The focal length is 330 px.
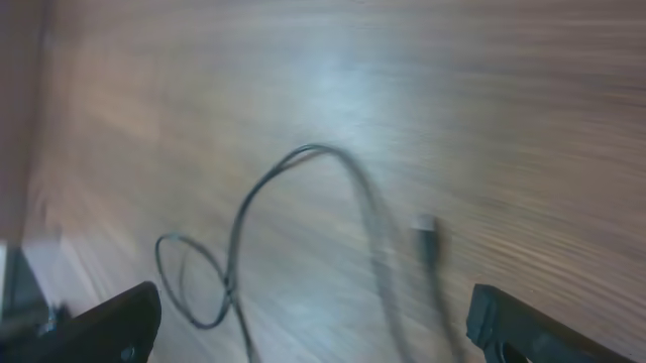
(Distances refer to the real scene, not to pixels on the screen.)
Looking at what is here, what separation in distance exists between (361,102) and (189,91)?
0.210 m

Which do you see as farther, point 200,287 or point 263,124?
point 200,287

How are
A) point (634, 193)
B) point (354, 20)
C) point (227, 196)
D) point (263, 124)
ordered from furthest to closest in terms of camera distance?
1. point (227, 196)
2. point (263, 124)
3. point (354, 20)
4. point (634, 193)

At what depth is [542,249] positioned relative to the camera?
0.144 m

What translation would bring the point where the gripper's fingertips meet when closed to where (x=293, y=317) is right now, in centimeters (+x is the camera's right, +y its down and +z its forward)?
(-1.9, 6.3, 14.0)

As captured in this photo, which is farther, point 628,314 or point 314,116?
point 314,116

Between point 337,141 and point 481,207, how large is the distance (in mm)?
96

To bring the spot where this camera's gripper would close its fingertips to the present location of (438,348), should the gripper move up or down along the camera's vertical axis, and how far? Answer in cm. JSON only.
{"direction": "down", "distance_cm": 5.3}

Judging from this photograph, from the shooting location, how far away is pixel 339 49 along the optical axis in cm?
21.8

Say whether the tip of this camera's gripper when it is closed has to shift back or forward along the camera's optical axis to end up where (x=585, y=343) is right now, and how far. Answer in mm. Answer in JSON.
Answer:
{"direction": "back", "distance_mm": 33}

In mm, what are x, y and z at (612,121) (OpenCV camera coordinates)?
(118, -24, 131)

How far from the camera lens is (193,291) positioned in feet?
1.041

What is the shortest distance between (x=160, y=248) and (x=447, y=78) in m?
0.334

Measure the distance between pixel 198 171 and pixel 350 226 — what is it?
181mm

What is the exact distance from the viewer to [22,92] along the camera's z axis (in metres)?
0.760

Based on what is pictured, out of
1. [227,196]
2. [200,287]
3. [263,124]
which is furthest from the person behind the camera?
[200,287]

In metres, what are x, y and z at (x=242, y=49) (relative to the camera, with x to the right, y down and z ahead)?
(-0.067, -0.114, 0.283)

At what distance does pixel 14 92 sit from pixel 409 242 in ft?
3.206

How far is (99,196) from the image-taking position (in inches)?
19.12

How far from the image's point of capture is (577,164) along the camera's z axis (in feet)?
0.450

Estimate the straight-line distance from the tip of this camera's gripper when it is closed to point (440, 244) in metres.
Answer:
0.100

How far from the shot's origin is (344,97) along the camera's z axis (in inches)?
8.39

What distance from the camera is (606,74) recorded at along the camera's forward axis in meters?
0.133

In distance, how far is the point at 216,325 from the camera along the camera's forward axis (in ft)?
0.957

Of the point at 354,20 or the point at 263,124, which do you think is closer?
the point at 354,20

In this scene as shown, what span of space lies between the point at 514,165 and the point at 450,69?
0.196 feet

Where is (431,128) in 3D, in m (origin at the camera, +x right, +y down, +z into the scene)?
(0.060, -0.028, 0.177)
